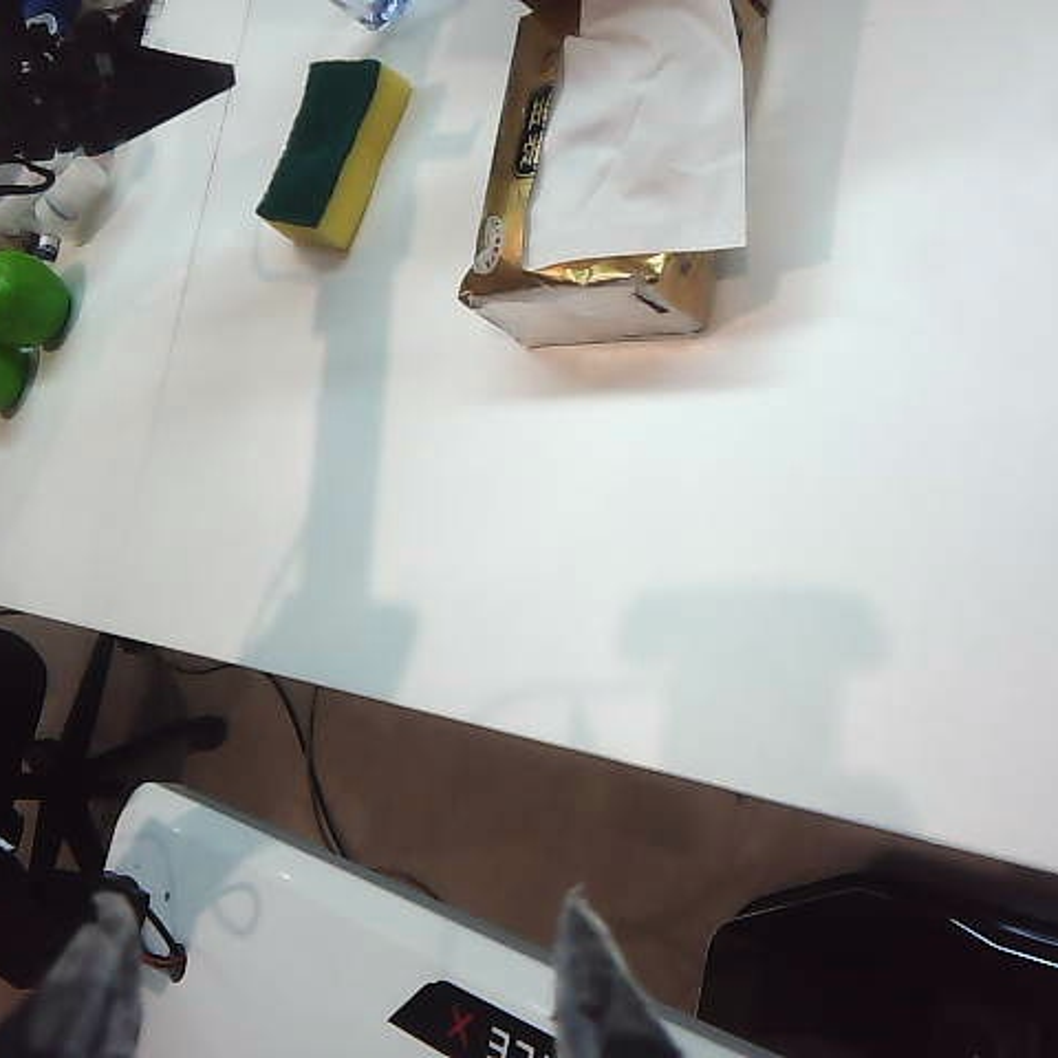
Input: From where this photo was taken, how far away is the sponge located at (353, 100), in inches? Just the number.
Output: 23
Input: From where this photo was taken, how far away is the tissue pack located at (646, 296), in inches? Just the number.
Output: 15
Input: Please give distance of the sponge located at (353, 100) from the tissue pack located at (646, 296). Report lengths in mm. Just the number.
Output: 289
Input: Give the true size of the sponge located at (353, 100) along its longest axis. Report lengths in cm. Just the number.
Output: 11
